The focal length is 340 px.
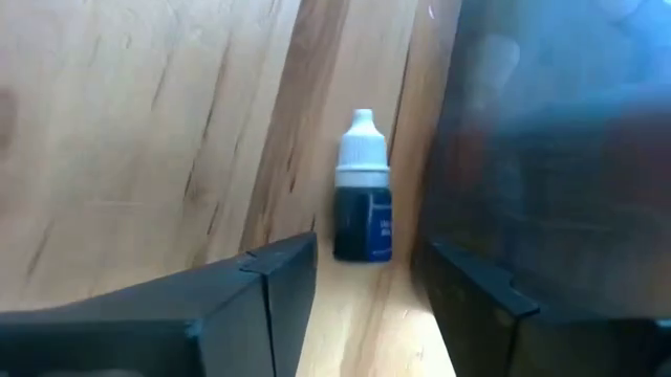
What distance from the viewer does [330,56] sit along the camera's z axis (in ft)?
0.365

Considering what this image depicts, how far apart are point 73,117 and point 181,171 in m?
0.027

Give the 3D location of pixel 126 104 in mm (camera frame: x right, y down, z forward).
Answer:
(-54, -22, 85)

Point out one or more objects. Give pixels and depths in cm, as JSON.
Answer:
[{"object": "dark blue food coloring bottle", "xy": [365, 214], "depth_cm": 10.6}]

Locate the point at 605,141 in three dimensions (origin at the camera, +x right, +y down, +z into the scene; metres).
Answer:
(0.068, -0.012, 0.087)

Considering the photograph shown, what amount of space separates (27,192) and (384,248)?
0.303 ft

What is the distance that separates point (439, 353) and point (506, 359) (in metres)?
0.082

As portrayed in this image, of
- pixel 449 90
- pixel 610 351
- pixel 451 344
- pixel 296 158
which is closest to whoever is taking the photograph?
pixel 610 351

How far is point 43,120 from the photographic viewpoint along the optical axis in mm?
78

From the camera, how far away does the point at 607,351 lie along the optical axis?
1.62 inches

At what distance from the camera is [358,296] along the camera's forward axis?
118 mm

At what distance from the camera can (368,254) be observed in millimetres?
106

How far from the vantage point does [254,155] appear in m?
0.101

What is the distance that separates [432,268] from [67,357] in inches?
3.17

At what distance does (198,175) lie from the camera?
94mm

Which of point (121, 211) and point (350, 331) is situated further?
point (350, 331)

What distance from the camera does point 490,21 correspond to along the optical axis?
0.126 m

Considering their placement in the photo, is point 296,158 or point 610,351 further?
point 296,158
